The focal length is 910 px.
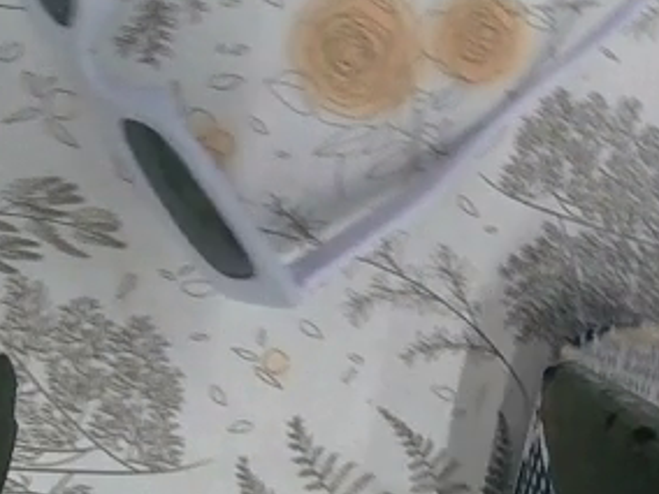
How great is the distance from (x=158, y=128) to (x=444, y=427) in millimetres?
140

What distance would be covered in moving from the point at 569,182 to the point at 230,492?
145 millimetres

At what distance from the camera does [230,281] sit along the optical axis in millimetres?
242

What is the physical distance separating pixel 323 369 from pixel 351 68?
0.291 ft

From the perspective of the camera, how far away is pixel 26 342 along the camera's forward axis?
0.236 m

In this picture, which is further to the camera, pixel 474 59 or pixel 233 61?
pixel 474 59

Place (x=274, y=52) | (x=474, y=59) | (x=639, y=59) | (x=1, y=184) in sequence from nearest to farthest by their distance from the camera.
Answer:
(x=1, y=184), (x=274, y=52), (x=474, y=59), (x=639, y=59)

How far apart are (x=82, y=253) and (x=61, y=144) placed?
0.096 ft

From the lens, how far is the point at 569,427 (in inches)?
5.33

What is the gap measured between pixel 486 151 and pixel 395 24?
0.049 m

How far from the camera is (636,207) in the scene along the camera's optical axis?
308 mm

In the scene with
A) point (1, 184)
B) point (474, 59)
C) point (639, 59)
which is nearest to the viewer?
point (1, 184)

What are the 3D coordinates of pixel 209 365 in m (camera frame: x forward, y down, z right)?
(0.256, 0.034, -0.034)

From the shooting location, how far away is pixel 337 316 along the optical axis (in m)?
0.270

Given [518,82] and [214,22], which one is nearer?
[214,22]

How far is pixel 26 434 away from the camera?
23.9 cm

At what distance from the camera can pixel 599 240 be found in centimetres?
30.4

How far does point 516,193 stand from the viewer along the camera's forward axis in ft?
0.948

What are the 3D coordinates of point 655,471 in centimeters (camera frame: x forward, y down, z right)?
(10.5, 2.6, 3.7)

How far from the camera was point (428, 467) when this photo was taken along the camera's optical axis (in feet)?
0.948

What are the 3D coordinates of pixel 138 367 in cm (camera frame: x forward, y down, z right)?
(24.8, 3.3, -5.3)

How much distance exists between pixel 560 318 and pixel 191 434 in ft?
0.417

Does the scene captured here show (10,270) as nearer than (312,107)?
Yes
